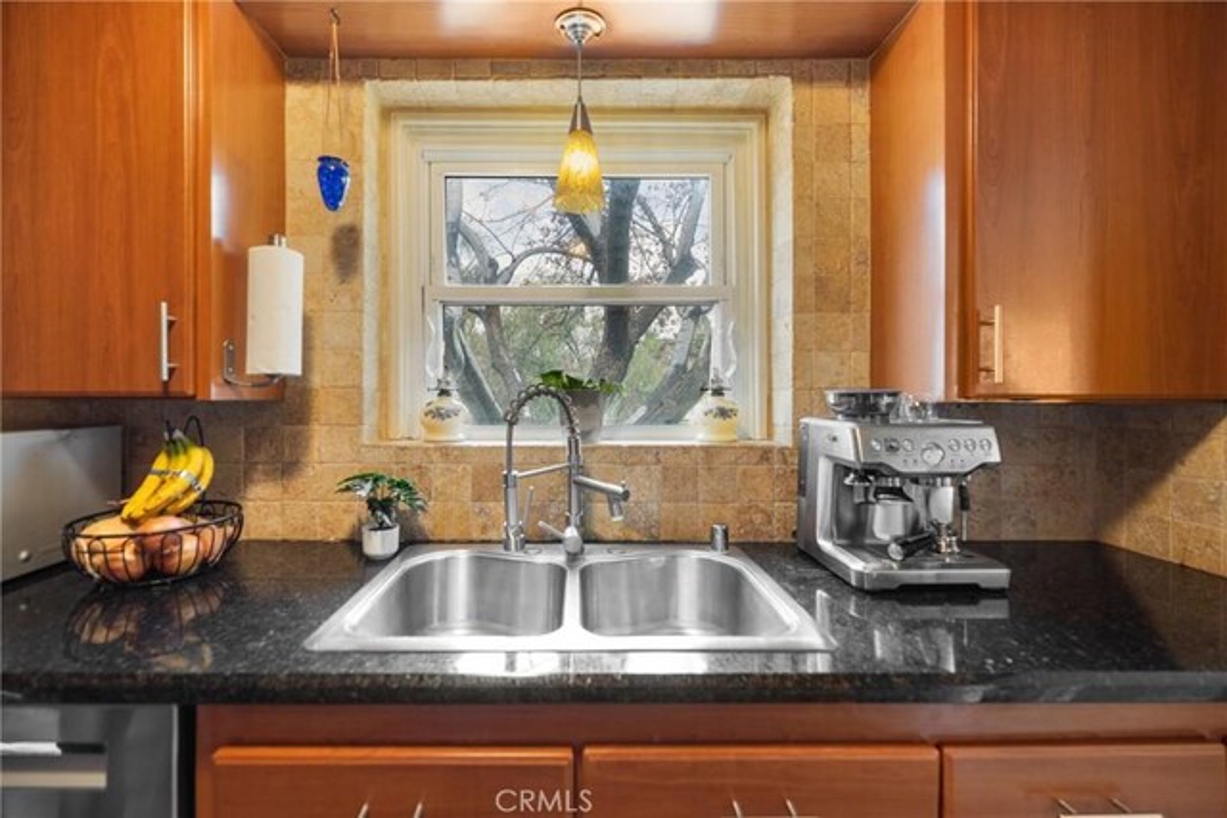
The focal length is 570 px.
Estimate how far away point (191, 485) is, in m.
1.148
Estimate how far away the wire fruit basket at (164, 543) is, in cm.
105.1
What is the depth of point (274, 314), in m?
1.174
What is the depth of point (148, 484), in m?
1.106
